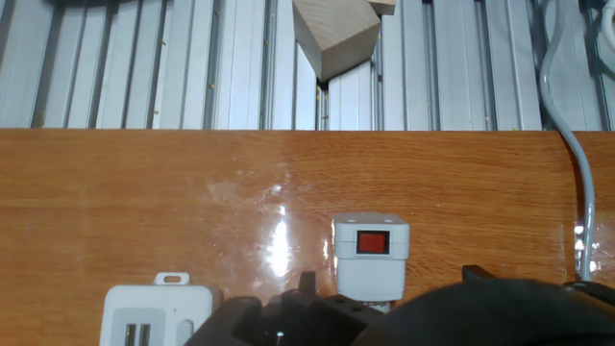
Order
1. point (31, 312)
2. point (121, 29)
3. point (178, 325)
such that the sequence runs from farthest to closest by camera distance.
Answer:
point (121, 29) > point (31, 312) > point (178, 325)

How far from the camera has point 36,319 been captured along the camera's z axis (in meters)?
0.31

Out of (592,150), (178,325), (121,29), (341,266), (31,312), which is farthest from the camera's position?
(121,29)

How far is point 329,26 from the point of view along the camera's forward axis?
1.039 ft

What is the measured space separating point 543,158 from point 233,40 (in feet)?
0.88

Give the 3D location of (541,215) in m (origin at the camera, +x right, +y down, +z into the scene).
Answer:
(0.171, 0.031, 0.328)

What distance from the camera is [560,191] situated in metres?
0.33

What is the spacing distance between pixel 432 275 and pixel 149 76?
27.5 centimetres

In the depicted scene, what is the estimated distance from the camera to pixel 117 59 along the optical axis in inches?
14.39

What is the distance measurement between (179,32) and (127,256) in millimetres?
190

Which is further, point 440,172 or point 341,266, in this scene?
point 440,172

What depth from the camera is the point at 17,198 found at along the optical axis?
1.089 ft

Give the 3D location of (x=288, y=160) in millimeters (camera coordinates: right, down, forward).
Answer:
(-20, -11, 340)

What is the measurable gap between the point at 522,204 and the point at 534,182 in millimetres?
21

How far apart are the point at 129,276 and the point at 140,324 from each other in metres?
0.05

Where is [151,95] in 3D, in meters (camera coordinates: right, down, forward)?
(-0.133, -0.065, 0.357)

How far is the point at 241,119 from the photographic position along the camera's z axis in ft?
1.15

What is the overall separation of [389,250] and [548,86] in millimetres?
214

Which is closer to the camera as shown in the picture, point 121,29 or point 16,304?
point 16,304

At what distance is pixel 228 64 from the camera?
1.195 feet

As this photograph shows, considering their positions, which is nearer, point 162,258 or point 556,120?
point 162,258

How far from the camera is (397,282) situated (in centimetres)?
25.1

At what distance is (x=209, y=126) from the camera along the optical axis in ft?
1.15
